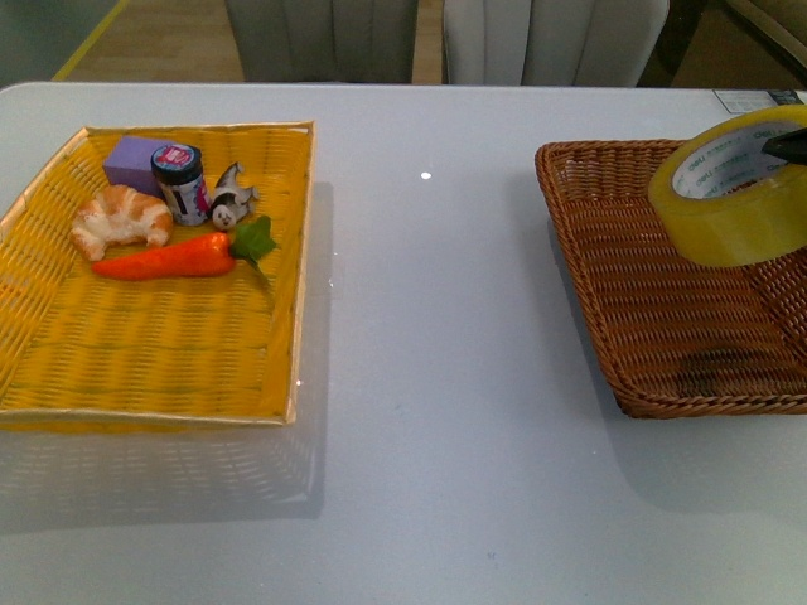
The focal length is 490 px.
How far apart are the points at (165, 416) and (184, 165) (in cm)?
26.3
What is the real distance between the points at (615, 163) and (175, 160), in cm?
50.3
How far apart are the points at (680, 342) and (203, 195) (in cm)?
52.3
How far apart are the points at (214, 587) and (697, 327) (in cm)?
48.2
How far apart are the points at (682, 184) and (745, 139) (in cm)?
5.4
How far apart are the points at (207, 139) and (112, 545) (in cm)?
45.4
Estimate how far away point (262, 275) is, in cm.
51.5
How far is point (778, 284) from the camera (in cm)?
49.7
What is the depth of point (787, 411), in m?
0.37
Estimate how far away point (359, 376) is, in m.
0.46
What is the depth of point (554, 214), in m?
0.50
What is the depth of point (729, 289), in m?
0.52
